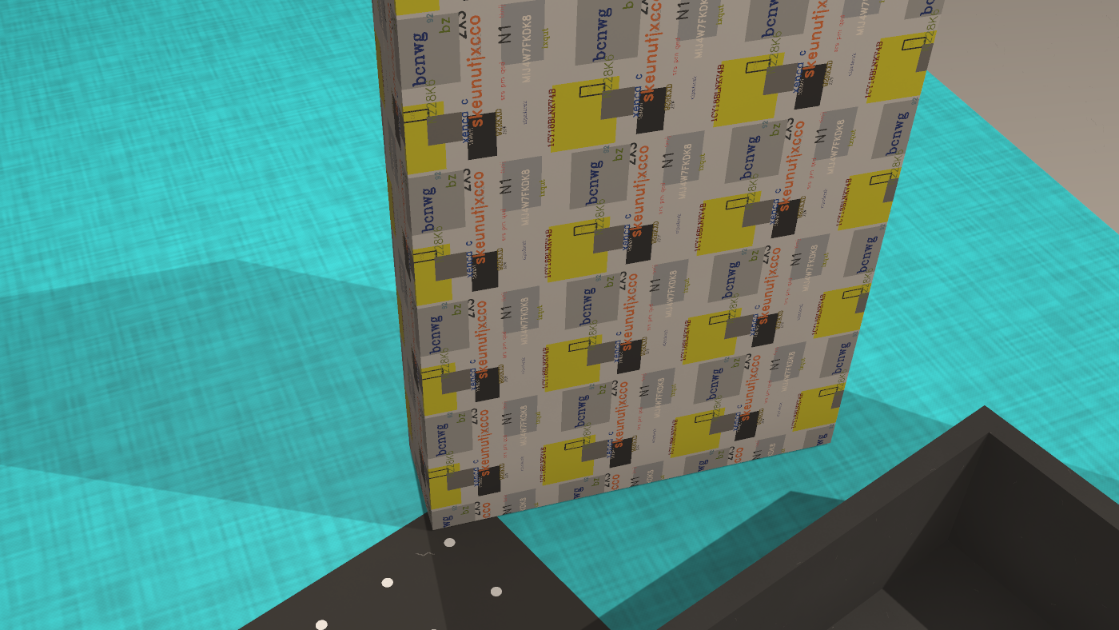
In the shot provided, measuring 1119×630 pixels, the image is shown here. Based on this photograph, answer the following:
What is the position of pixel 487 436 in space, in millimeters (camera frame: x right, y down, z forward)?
(-30, 51, 536)

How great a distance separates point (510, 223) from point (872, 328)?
0.28 m

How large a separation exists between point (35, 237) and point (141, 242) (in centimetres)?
5.9

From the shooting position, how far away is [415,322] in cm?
49.0

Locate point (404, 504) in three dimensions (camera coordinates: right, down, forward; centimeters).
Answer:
(-7.0, 8.6, 58.0)

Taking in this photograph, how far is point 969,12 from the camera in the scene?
2138 mm

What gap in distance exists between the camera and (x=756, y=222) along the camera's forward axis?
497mm

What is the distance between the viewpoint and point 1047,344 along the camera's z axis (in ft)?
2.19

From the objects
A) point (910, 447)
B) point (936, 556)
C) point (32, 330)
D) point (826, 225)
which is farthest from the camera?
point (32, 330)

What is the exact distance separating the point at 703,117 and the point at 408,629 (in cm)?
24.4

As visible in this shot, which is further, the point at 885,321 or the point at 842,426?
the point at 885,321

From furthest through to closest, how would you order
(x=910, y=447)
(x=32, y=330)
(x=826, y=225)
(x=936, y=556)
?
(x=32, y=330) → (x=910, y=447) → (x=936, y=556) → (x=826, y=225)

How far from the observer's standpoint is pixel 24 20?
0.88 m

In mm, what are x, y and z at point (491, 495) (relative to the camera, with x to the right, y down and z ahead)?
(-30, 80, 563)

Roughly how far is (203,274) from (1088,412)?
464 millimetres

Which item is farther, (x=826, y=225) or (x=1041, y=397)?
(x=1041, y=397)

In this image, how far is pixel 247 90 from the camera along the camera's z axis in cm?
82.0

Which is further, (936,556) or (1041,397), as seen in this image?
(1041,397)

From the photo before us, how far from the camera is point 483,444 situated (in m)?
0.54

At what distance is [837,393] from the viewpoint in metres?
0.59

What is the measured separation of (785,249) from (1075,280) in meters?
0.27

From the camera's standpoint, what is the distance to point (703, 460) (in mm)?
591

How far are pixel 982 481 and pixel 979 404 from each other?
0.11 m
